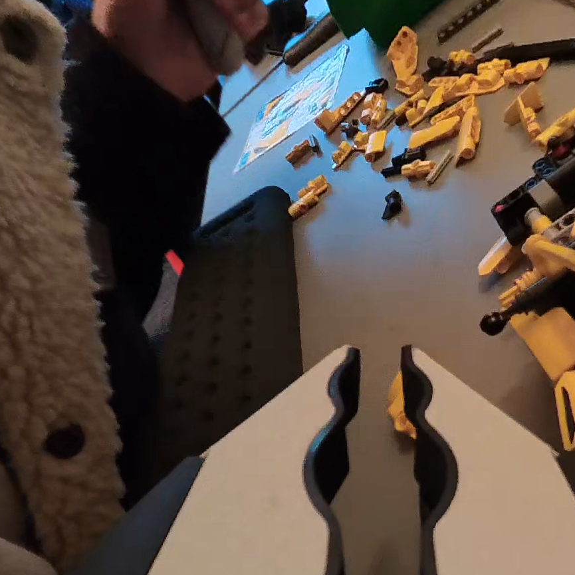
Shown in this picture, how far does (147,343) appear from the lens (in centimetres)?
38.1

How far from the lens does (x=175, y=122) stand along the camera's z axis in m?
0.447

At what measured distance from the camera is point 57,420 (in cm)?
24.2

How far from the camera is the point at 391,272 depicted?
0.999 ft

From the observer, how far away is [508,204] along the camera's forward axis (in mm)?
231

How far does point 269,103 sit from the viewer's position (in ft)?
2.271

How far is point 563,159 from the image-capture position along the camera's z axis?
0.220 meters
